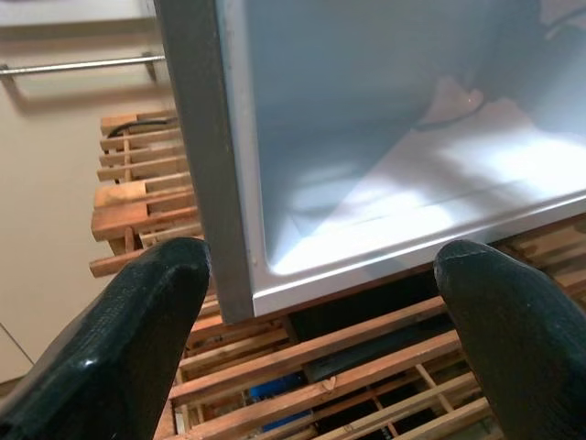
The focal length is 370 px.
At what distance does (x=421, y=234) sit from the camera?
28.2 centimetres

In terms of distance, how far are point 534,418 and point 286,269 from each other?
193 millimetres

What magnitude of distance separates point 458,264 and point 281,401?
0.17 meters

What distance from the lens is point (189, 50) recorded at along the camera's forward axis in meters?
0.14

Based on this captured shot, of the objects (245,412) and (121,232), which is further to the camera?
(121,232)

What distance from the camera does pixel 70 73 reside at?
472mm

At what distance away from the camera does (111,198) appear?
360 millimetres

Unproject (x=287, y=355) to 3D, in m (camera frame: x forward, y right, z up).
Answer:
(0.240, -0.004, -0.087)

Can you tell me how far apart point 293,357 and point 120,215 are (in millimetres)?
210

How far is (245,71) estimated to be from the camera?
150 millimetres

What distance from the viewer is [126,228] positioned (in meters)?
0.33

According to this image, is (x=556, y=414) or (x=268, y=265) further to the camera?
(x=268, y=265)

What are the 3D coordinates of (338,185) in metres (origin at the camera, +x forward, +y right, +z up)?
(0.328, 0.038, 0.031)

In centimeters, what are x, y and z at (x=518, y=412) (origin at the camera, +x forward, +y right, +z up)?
(6.9, 4.2, -3.6)

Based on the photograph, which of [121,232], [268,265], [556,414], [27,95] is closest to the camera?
[556,414]

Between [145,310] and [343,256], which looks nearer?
[145,310]

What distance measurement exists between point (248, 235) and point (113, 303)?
144 millimetres

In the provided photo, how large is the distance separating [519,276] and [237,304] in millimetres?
188

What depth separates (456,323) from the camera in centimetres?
9.4

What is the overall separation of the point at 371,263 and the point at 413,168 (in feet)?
0.42

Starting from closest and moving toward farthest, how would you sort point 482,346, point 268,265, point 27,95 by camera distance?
point 482,346, point 268,265, point 27,95

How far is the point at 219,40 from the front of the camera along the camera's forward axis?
0.456 feet

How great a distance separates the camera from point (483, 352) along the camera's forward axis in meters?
0.08
